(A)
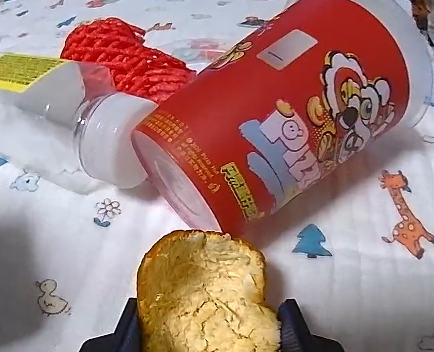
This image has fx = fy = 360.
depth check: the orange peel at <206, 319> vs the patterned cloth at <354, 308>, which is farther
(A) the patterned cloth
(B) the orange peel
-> A
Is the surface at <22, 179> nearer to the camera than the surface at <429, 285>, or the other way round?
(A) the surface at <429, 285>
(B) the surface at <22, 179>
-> A
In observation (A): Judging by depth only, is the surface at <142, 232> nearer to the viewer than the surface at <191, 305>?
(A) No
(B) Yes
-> A
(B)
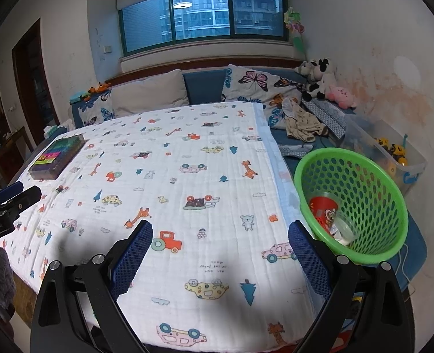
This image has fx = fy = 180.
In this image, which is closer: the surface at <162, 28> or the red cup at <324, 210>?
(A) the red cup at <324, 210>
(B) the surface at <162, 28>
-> A
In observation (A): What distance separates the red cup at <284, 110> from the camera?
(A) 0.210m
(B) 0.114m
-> B
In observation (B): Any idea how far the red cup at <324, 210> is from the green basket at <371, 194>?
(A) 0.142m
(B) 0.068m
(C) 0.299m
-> A
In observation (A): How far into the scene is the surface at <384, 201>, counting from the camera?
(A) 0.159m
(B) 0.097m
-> A
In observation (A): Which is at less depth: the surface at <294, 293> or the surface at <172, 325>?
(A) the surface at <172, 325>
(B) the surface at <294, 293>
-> A
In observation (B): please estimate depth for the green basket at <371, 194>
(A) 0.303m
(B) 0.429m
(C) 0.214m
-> A
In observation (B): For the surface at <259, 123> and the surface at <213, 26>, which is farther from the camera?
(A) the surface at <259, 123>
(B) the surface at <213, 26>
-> B
